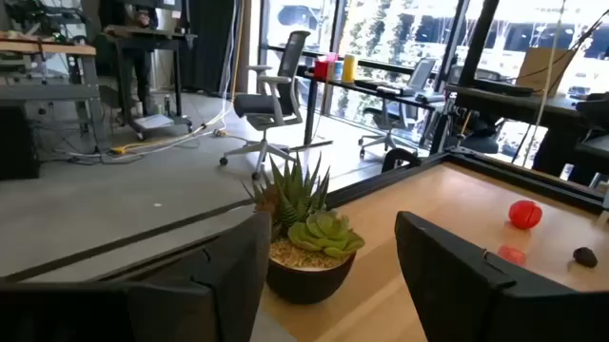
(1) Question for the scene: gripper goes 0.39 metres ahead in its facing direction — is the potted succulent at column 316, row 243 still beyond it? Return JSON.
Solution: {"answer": false}
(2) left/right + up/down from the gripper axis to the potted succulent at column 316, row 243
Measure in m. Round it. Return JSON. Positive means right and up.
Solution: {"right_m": 0.00, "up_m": -0.11}
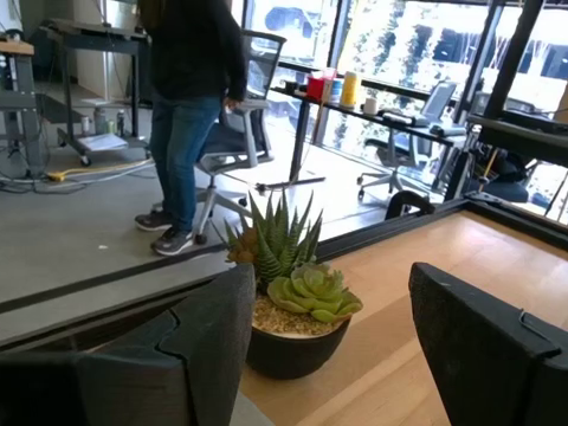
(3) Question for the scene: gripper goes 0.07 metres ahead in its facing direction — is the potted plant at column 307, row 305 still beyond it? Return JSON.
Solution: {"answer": true}
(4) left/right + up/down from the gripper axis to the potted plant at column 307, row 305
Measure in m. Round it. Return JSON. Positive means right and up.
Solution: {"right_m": 0.00, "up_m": -0.11}
